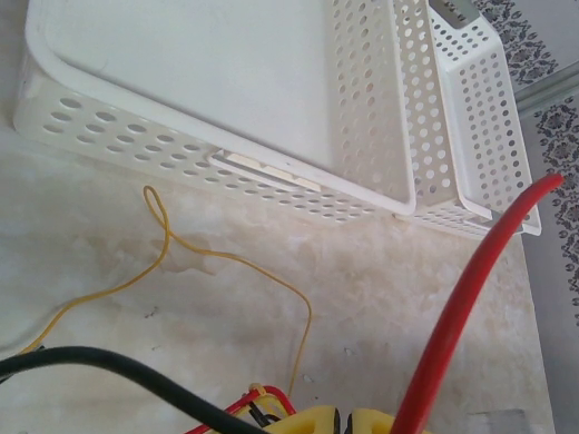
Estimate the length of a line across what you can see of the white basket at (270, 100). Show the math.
Actual span ≈ 26.1 cm
Opposite edges: (17, 111), (404, 111)
Span in the image = 404 - 17 = 387 px
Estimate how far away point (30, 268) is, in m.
0.217
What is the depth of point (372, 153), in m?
0.369
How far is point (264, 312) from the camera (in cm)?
31.5
